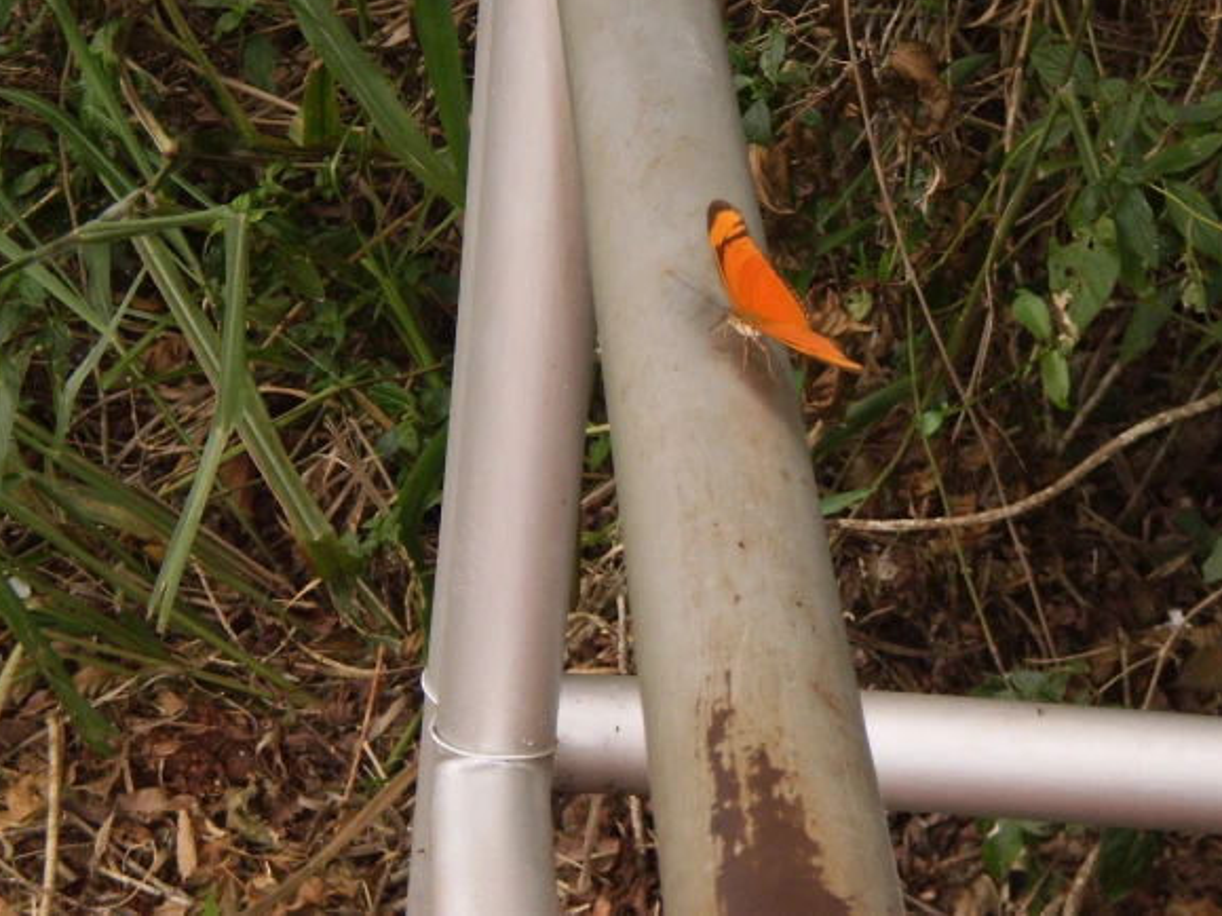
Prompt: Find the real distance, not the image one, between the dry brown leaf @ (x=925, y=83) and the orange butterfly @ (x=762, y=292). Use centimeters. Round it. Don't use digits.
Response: fifty-nine centimetres

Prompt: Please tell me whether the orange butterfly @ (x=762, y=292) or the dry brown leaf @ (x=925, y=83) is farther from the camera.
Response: the dry brown leaf

